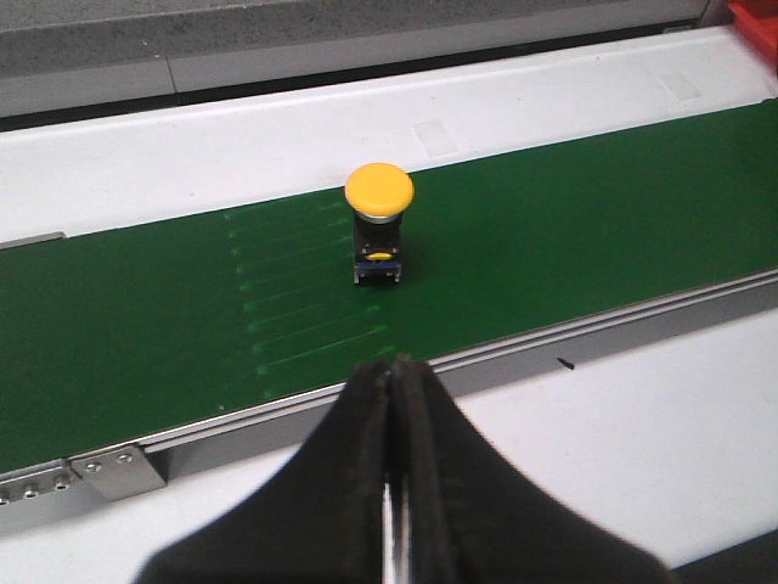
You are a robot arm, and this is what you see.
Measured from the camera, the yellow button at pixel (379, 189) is 317mm away.
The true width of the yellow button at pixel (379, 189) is 36mm.
